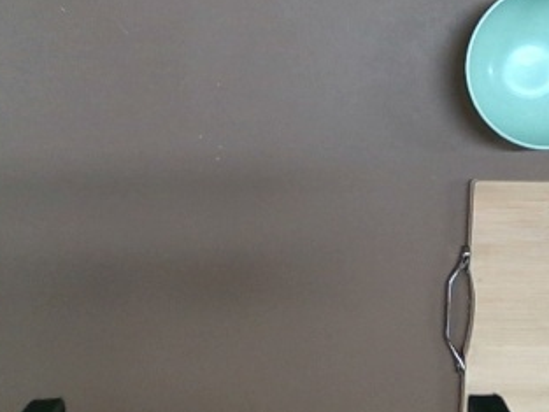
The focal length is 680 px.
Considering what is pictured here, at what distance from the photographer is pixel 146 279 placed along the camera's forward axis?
631 millimetres

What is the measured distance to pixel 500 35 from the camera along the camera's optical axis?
55.0 cm

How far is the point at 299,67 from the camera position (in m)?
0.588

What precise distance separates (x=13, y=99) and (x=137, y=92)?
11.3 centimetres

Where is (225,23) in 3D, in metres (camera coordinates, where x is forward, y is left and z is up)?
(0.586, 0.043, 0.159)

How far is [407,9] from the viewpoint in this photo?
57.2 centimetres

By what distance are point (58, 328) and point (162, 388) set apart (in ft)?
0.361

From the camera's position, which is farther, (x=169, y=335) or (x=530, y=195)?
(x=169, y=335)

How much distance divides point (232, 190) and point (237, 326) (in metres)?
0.126

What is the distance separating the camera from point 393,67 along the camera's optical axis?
1.907ft

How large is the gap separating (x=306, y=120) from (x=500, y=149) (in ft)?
0.569

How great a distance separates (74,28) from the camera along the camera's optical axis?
598 millimetres

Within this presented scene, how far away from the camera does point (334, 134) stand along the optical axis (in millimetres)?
595

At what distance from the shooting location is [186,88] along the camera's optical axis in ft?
1.963

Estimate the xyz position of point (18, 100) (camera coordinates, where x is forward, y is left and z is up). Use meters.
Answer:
(0.613, 0.228, 0.095)

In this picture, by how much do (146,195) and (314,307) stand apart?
0.598 feet

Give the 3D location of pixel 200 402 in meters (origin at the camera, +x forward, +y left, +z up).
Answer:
(0.646, 0.067, -0.181)

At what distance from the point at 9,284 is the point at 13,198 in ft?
0.264

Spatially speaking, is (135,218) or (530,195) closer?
(530,195)

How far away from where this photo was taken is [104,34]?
23.47 inches
